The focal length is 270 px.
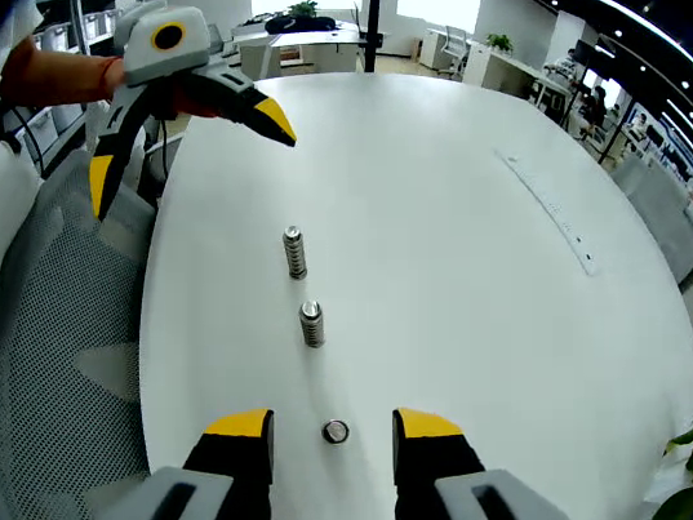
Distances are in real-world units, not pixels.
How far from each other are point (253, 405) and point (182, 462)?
0.082 metres

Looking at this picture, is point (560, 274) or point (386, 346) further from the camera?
point (560, 274)

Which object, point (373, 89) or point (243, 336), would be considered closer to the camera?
point (243, 336)

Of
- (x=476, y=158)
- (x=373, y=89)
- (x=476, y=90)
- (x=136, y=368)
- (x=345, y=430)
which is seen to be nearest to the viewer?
(x=345, y=430)

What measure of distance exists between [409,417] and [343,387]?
11.2cm

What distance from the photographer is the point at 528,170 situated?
16.29 inches

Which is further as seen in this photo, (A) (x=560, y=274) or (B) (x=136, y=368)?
(A) (x=560, y=274)

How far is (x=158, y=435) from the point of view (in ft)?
0.488

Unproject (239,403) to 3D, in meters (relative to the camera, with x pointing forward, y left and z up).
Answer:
(0.178, 0.082, -0.109)

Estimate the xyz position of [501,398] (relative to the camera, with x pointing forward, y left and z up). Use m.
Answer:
(0.189, -0.138, -0.117)

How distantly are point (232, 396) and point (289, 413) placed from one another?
0.047m

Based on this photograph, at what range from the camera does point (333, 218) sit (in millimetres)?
294

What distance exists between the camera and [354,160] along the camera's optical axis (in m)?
0.363

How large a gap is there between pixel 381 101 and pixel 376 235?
15.54 inches

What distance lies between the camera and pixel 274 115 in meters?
0.197

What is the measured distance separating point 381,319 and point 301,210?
0.490ft

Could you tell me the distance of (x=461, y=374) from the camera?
202mm

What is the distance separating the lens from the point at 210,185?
323 millimetres

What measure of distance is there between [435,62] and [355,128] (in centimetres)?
452.1

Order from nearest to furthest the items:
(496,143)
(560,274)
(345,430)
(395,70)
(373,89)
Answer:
1. (345,430)
2. (560,274)
3. (496,143)
4. (373,89)
5. (395,70)

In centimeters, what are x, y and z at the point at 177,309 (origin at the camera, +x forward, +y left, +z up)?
(21.9, 15.9, -4.3)

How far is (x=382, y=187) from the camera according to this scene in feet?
1.085

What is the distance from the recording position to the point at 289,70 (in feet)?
9.200
